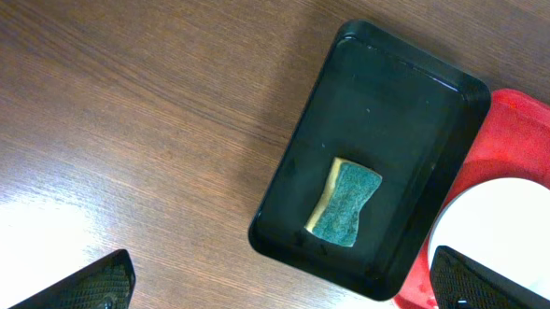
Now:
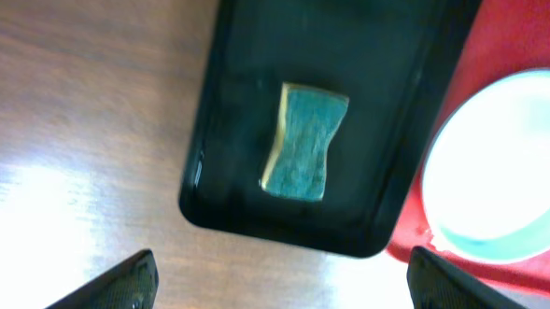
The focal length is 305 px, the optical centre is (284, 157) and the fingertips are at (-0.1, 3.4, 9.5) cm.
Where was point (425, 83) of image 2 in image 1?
[437, 174]
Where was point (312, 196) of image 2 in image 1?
[345, 244]
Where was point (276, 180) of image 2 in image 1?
[321, 227]
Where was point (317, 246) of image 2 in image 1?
[343, 285]
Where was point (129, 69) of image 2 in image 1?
[227, 128]
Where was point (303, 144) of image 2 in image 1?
[345, 203]
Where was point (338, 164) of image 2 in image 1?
[367, 223]
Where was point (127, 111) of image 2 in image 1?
[218, 157]
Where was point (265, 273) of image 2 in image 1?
[292, 305]
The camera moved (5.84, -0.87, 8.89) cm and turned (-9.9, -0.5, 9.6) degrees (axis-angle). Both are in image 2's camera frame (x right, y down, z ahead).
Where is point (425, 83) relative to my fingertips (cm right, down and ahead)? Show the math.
Same point in image 1: (437, 174)
Lens distortion: small, but the point shifts too little to triangulate reliably
Depth by eye: about 26.4 cm
Right of the camera = (x - centre x) * depth / focal length = (425 - 284) * 26.4 / 305 = 12.2 cm
Down from the camera = (y - centre y) * depth / focal length = (83 - 157) * 26.4 / 305 = -6.4 cm
From the fingertips = (right, down, depth) - fingertips = (12.2, -6.4, 26.4) - (-0.1, 3.4, 9.5) = (12.3, -9.8, 16.9) cm
Is that point where the fingertips would close? no
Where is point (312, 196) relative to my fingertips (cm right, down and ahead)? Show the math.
Same point in image 1: (345, 244)
Lens distortion: small
Corrected for the turn = (345, 244) rotated by (9.9, 0.5, -9.6) degrees = (355, 178)
Shift in x = 355 - 312 = 43 px
Pixels from centre = 355 - 284 = 71 px
Depth = (focal length * move right - pixels from centre * move ahead) / shift = (305 * 5.84 - 71 * 8.89) / 43 = (1781.2 - 631.19) / 43 = 1150.01 / 43 = 26.7 cm
Right of the camera = (x - centre x) * depth / focal length = (312 - 284) * 26.7 / 305 = 2.5 cm
Down from the camera = (y - centre y) * depth / focal length = (196 - 157) * 26.7 / 305 = 3.4 cm
From the fingertips = (right, down, depth) - fingertips = (2.5, 3.4, 26.7) - (-0.1, 3.4, 9.5) = (2.6, 0.0, 17.2) cm
Is that point where the fingertips would close? no
